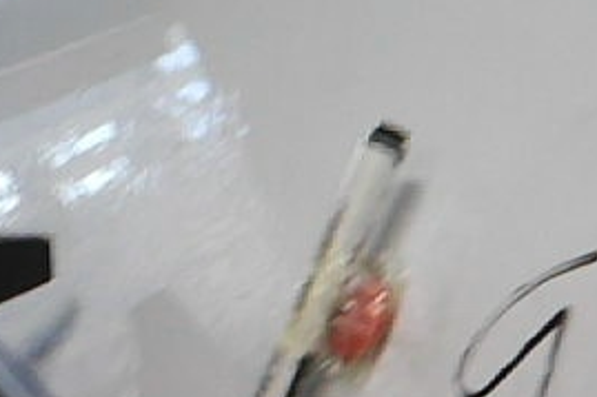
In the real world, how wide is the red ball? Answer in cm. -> 1.8 centimeters
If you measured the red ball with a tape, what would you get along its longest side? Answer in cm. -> 3.1 centimeters
